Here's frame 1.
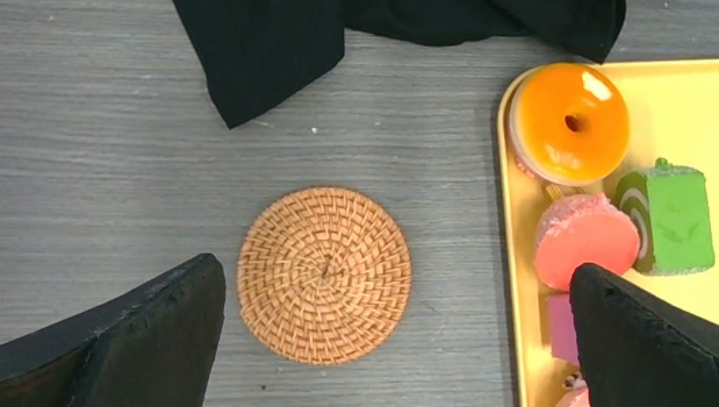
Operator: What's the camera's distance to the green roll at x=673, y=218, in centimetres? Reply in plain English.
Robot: The camera sees the green roll at x=673, y=218 at a depth of 29.1 cm.
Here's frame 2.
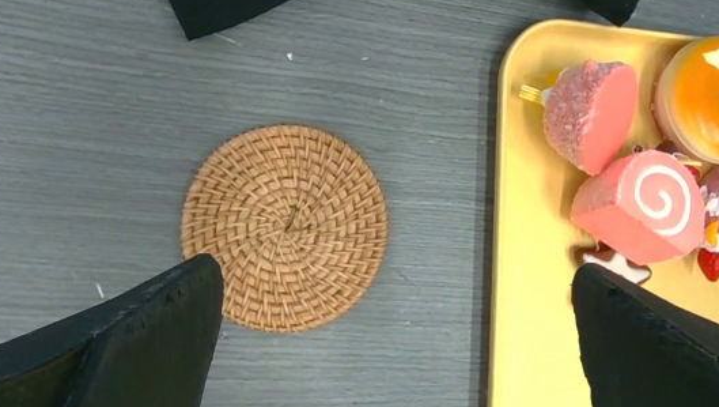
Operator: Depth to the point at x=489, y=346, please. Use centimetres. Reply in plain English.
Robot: The point at x=489, y=346 sits 30.3 cm from the camera.
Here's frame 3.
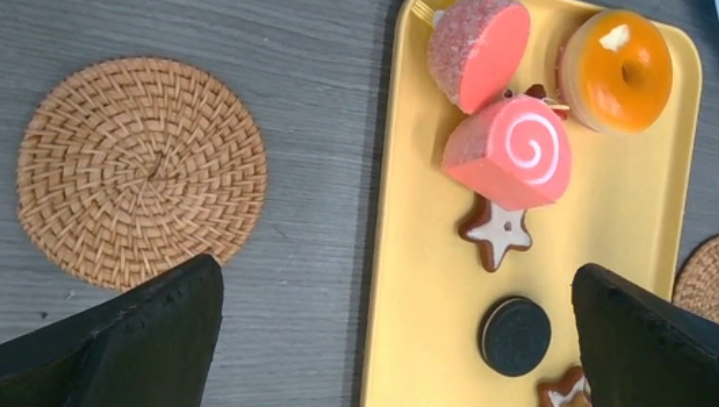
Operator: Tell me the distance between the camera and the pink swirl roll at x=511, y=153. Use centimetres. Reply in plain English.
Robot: Measured from the camera, the pink swirl roll at x=511, y=153 is 27.4 cm away.
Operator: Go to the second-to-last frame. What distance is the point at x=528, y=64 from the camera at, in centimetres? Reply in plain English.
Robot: Looking through the camera, the point at x=528, y=64 is about 30.3 cm away.
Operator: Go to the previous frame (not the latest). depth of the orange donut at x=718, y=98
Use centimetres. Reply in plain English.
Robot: The range from the camera to the orange donut at x=718, y=98 is 29.4 cm.
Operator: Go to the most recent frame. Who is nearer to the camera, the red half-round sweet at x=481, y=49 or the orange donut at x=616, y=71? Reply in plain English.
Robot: Of the orange donut at x=616, y=71 and the red half-round sweet at x=481, y=49, the one nearer the lens is the red half-round sweet.
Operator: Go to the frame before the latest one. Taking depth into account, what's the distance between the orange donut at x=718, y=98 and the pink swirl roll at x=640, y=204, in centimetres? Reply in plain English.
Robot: Measured point to point, the orange donut at x=718, y=98 and the pink swirl roll at x=640, y=204 are 7.9 cm apart.
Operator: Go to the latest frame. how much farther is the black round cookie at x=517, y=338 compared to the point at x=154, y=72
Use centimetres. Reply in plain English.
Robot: The camera's distance to the black round cookie at x=517, y=338 is greater than its distance to the point at x=154, y=72 by 8.4 cm.
